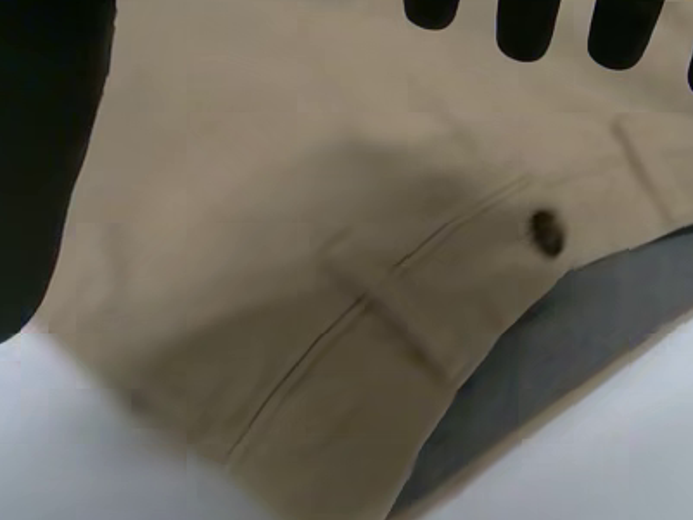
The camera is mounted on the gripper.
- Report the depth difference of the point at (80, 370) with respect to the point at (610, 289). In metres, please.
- approximately -0.087 meters
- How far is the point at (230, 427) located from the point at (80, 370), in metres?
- approximately 0.042 meters
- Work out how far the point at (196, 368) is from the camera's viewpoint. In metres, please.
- approximately 0.195 meters
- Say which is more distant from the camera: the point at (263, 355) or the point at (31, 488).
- the point at (263, 355)
